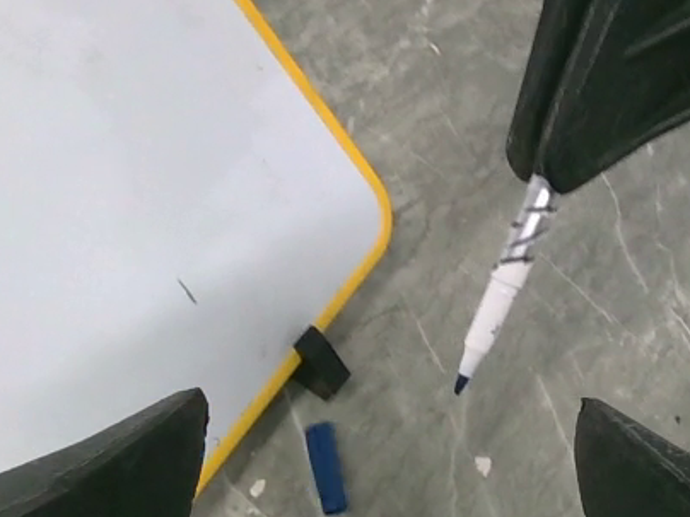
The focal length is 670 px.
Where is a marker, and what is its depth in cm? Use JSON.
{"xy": [530, 226], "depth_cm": 18.0}
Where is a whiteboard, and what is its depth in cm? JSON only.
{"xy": [123, 203], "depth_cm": 23.8}
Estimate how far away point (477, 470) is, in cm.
32.1
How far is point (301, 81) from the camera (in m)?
0.284
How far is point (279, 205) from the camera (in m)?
0.280
